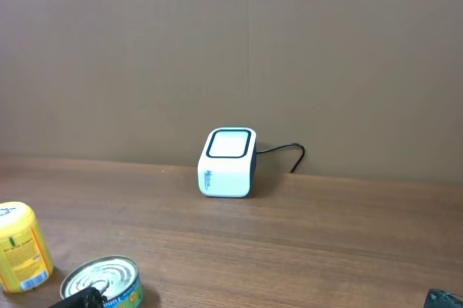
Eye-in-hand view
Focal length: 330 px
Was the camera aimed too far right to have the yellow can located at (4,228) centred?

Yes.

Turn this photo 90° to the right: does the yellow can located at (4,228) end up below or above the tin can located at (108,274)?

Above.

If this image is rotated 90 degrees counterclockwise, would the tin can located at (108,274) end up above or below the gripper?

Below.

